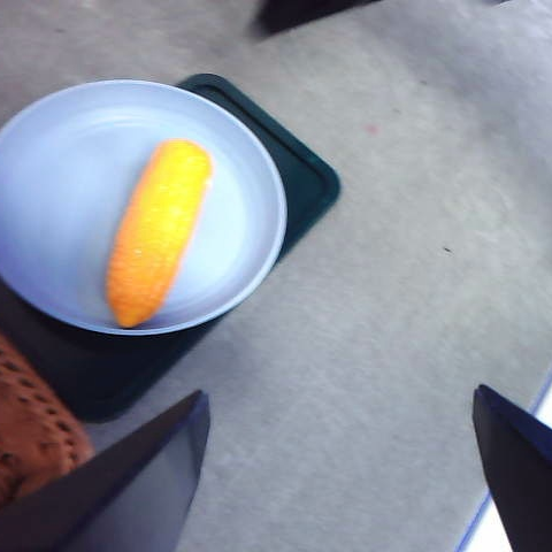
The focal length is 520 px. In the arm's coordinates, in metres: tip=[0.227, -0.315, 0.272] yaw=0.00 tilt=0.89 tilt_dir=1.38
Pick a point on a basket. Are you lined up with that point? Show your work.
Basket: at (8, 431)
Going straight down, the gripper lands at: (259, 508)
Offset right in the picture ≈ -0.144 m
Offset up in the picture ≈ 0.033 m
Picture right, in the arm's axes = (cos(yaw), sin(yaw)) = (cos(0.00), sin(0.00)) = (1.000, 0.000)
Picture up, in the arm's axes = (-sin(yaw), cos(yaw)) = (0.000, 1.000)
Move = offset right × picture right + offset up × picture up = -0.144 × (1.000, 0.000) + 0.033 × (0.000, 1.000) = (-0.144, 0.033) m
New position = tip + move = (0.227, -0.315) + (-0.144, 0.033) = (0.083, -0.282) m
Distance to move = √((-0.144)² + 0.033²) = 0.148 m
Lined up (within 0.02 m)? 0.148 ≥ 0.02, so no
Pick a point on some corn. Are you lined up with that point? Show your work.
Corn: at (159, 230)
Going straight down, the gripper lands at: (259, 508)
Offset right in the picture ≈ -0.084 m
Offset up in the picture ≈ 0.165 m
Picture right, in the arm's axes = (cos(yaw), sin(yaw)) = (cos(0.00), sin(0.00)) = (1.000, 0.000)
Picture up, in the arm's axes = (-sin(yaw), cos(yaw)) = (0.000, 1.000)
Move = offset right × picture right + offset up × picture up = -0.084 × (1.000, 0.000) + 0.165 × (0.000, 1.000) = (-0.084, 0.165) m
New position = tip + move = (0.227, -0.315) + (-0.084, 0.165) = (0.143, -0.150) m
Distance to move = √((-0.084)² + 0.165²) = 0.185 m
Lined up (within 0.02 m)? 0.185 ≥ 0.02, so no
